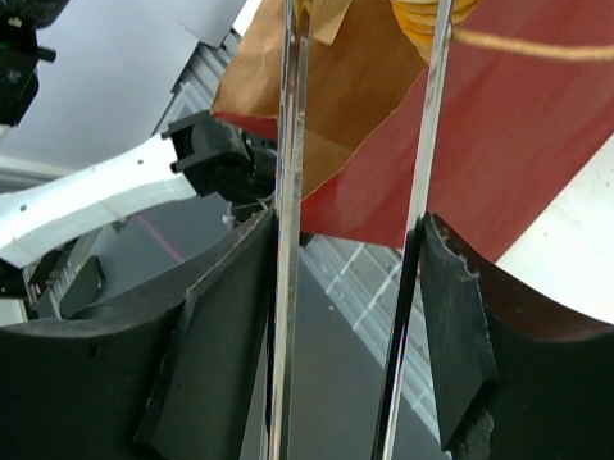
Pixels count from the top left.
Q1. Which side of the gripper jaws is the tong blades near (290, 108) on in the image, right or left?
(1) right
(2) left
A1. (2) left

Q2. Is it true that advancing the gripper 50 millimeters would make its fingertips undershoot the tong blades near (290, 108)?
(1) No
(2) Yes
A2. (1) No

